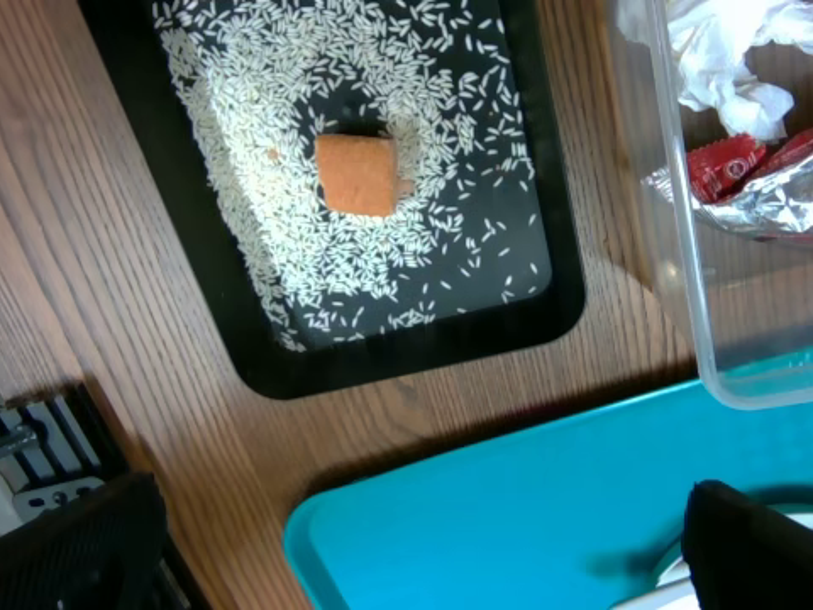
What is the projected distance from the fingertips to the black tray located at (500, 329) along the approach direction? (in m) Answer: 0.197
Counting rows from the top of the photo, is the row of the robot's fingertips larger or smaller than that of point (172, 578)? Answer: smaller
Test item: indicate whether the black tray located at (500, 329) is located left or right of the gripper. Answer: right
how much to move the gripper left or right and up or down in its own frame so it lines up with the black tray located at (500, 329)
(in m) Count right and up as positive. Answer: [0.042, -0.073]
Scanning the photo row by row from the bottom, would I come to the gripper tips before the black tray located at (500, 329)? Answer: yes
